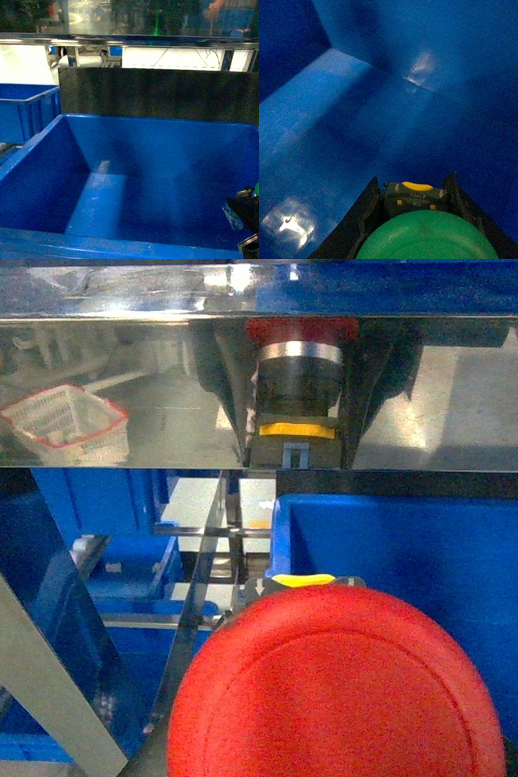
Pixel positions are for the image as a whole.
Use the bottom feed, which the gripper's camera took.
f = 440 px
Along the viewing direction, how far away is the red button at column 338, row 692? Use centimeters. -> about 6.2 cm
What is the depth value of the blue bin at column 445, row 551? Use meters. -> about 0.467 m
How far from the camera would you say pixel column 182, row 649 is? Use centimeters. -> about 54.2 cm
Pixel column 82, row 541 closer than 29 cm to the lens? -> no
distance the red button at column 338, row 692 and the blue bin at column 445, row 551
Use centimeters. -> about 44.8 cm
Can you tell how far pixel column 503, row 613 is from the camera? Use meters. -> about 0.512 m
